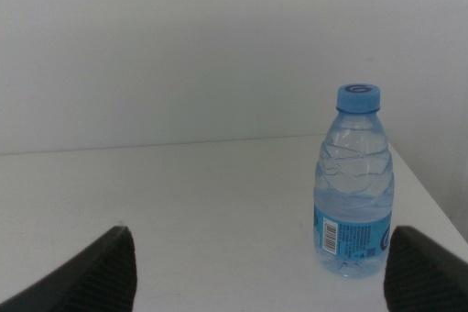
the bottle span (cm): 16.6
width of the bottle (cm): 6.3
